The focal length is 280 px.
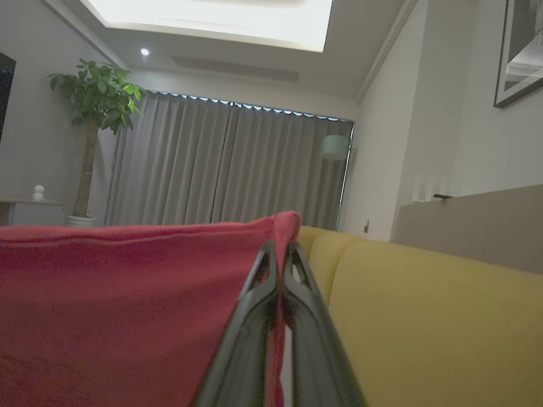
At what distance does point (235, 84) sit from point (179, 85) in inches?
27.11

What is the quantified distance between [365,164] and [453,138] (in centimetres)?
92.7

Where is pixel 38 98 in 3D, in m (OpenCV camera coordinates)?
(-2.051, -0.928, 2.507)

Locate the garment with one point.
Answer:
(85, 299)

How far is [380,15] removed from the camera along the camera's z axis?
2.107 metres

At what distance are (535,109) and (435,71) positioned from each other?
0.658 m

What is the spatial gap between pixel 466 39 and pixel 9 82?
10.262 feet

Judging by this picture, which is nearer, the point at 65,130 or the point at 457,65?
the point at 457,65

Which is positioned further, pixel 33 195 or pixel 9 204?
pixel 33 195

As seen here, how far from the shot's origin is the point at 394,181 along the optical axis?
5.202ft

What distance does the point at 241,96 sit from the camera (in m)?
3.471

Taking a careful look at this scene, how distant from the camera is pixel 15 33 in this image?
7.304 feet

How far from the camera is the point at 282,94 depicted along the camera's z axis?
134.98 inches

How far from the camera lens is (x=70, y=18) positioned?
269.2 cm

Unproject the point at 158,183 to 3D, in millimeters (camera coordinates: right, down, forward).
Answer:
(-1403, -244, 3522)

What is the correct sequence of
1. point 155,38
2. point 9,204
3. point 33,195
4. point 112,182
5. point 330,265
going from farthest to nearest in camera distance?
point 112,182
point 155,38
point 33,195
point 9,204
point 330,265

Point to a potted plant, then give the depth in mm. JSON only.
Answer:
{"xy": [97, 95], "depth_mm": 2735}

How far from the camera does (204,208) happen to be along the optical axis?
11.318 feet

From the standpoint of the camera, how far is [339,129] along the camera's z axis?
3394 mm
